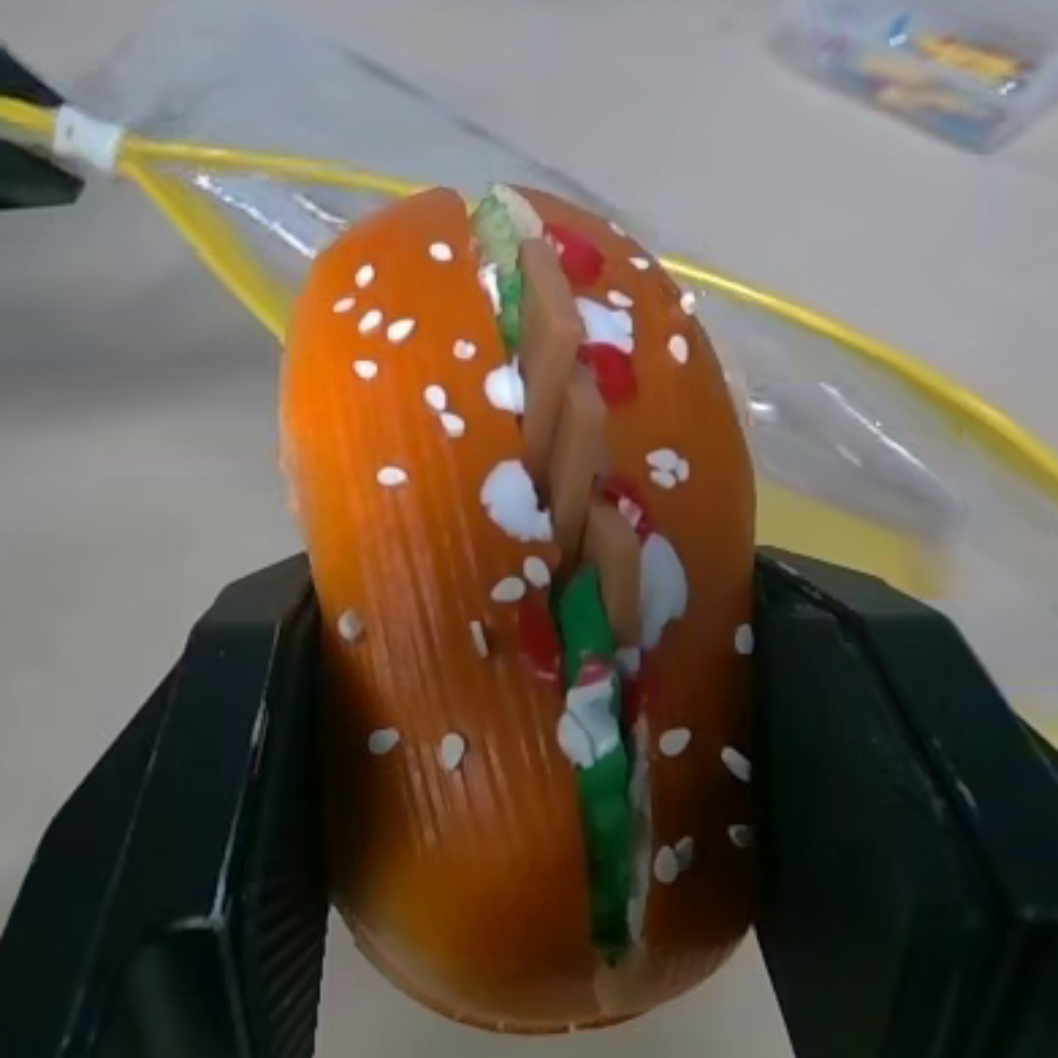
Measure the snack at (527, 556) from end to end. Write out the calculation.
True size ≈ 6.3 cm
Edges: (487, 198), (581, 1025)
Size in the image = √((581 - 487)² + (1025 - 198)²) = 832 px
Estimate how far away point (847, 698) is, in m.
0.066
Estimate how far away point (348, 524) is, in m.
0.076
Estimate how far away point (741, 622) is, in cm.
7.8
